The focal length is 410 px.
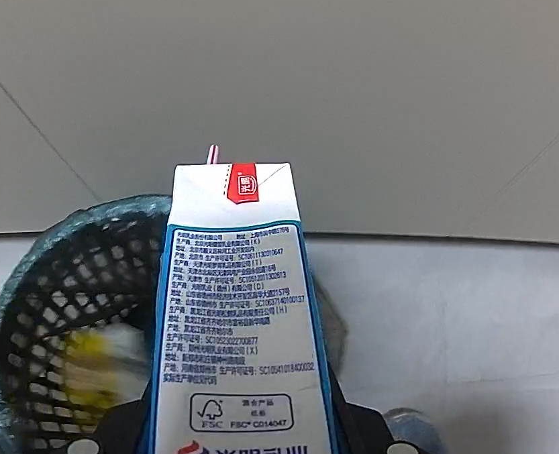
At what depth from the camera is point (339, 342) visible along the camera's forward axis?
0.949ft

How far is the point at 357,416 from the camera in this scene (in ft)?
0.281

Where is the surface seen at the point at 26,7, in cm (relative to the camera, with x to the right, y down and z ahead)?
(-11.6, -11.0, 15.0)

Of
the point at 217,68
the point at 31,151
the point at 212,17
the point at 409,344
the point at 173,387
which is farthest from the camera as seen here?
the point at 409,344

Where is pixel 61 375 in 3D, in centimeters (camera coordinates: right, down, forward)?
(-21.8, 14.6, 35.4)

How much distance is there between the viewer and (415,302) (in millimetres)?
531

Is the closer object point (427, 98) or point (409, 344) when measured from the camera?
point (427, 98)

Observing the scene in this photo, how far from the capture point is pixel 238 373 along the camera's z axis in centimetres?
8.7

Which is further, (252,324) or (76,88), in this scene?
(76,88)

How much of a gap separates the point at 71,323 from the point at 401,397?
410 millimetres

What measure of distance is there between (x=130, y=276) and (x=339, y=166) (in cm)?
23.3

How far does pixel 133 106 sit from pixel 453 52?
0.615ft

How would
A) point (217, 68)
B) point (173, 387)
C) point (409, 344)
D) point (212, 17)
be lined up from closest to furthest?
1. point (173, 387)
2. point (212, 17)
3. point (217, 68)
4. point (409, 344)

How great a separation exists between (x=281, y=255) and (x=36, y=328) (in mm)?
315

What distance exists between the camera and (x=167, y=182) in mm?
344

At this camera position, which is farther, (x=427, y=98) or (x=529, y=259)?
(x=529, y=259)

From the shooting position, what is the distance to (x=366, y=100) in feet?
0.774

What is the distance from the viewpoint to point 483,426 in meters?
0.476

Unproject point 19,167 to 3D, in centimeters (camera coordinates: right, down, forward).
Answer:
(-22.0, -5.7, 30.2)

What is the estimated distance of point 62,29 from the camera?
0.170 metres

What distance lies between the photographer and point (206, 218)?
121 mm

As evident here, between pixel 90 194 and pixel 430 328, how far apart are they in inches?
17.57

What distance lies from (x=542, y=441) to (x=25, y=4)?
2.408 feet
